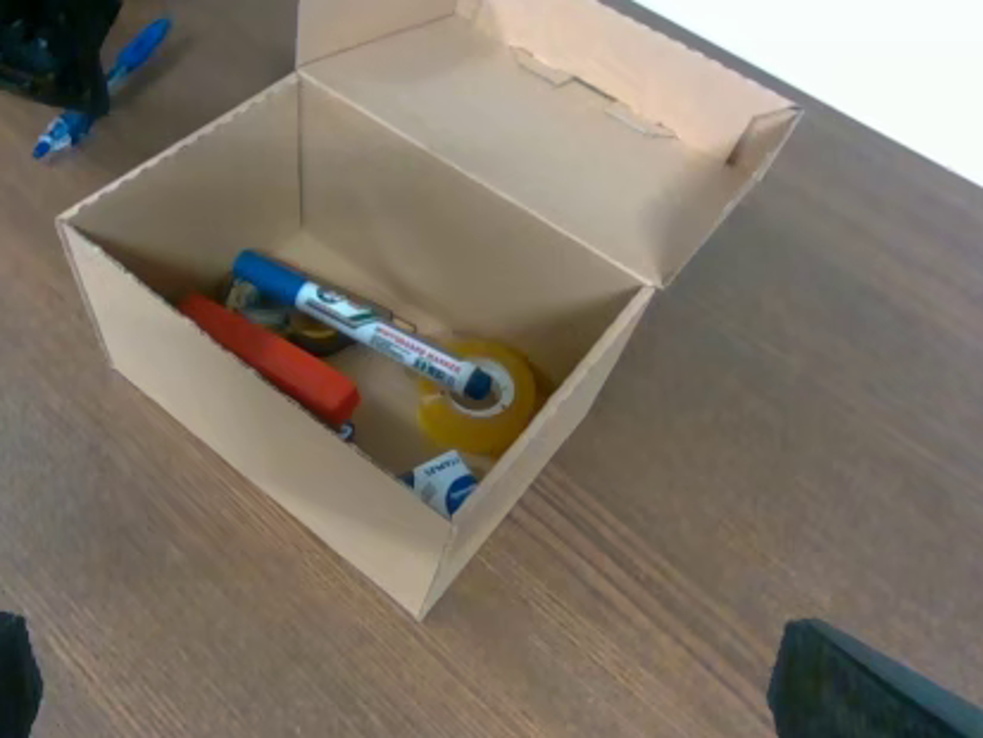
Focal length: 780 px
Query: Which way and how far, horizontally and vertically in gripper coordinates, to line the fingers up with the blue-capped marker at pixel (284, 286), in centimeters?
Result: 6.1 centimeters to the left, 4.7 centimeters down
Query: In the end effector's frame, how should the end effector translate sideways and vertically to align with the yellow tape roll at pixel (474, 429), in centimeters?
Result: 3.0 centimeters to the right, 10.3 centimeters down
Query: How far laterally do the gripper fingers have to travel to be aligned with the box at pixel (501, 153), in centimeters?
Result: 4.0 centimeters to the right
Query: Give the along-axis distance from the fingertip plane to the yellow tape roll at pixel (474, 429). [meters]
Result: around 0.242 meters
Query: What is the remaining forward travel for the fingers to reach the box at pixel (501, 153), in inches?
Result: around 11.1 inches
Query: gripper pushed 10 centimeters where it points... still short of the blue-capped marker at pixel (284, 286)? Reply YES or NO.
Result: YES
